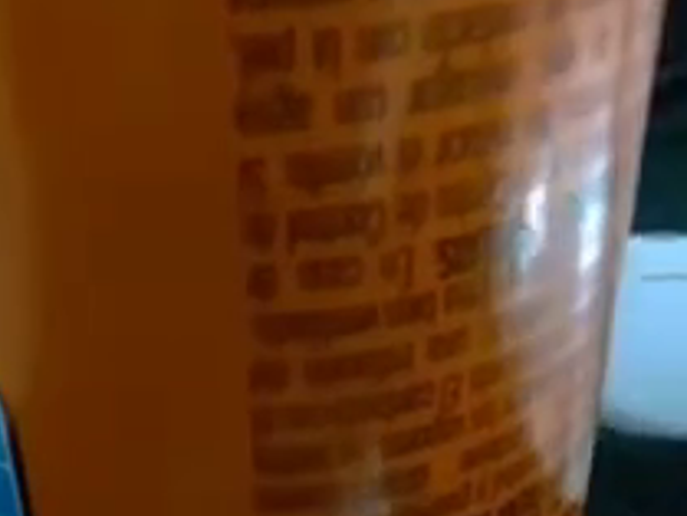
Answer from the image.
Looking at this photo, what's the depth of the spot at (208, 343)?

Around 2.4 inches

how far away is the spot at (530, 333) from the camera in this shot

Around 2.6 inches

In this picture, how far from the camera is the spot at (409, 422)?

Around 2.5 inches

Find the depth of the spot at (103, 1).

Around 2.1 inches

